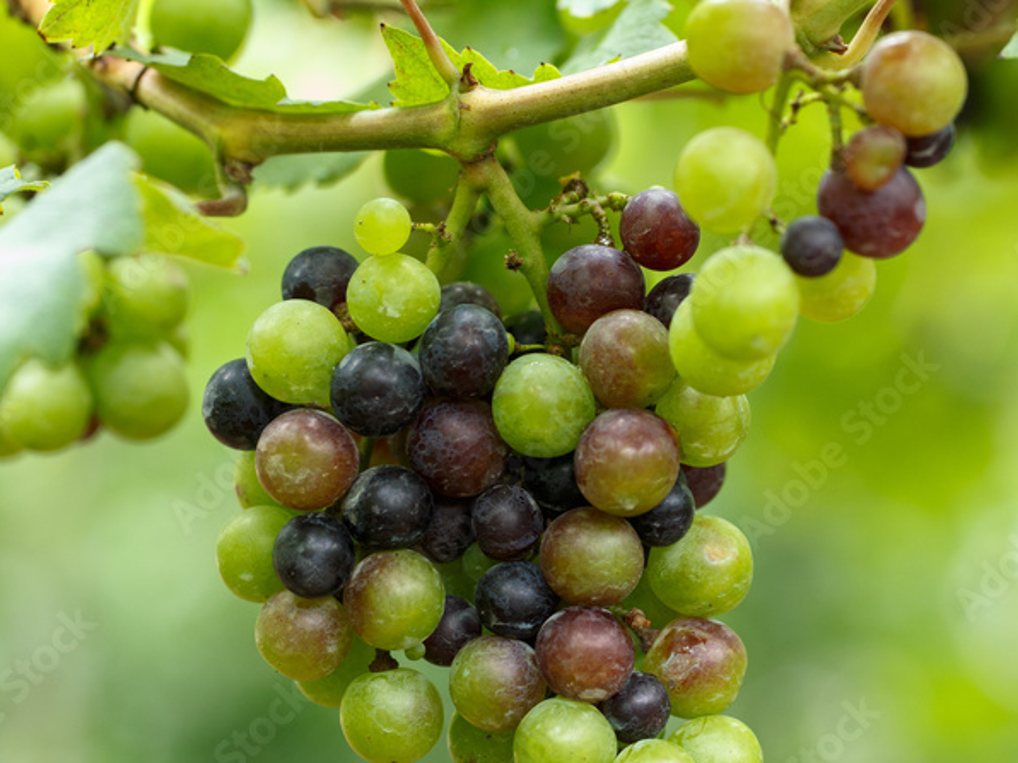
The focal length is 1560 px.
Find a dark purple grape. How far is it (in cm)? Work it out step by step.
Position in the image: (873, 214)
Opposite edges: (819, 200), (923, 226)
Apparent span = sqrt((923 - 819)^2 + (226 - 200)^2) = 107 px
Real span ≈ 1.5 cm
Distance from the camera = focal length * real span / apparent span = 1560 * 1.5 / 107 = 21.9 cm
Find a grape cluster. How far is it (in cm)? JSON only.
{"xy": [506, 543], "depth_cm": 25.4}
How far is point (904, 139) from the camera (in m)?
0.224
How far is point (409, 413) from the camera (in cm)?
25.5
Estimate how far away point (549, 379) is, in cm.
24.8
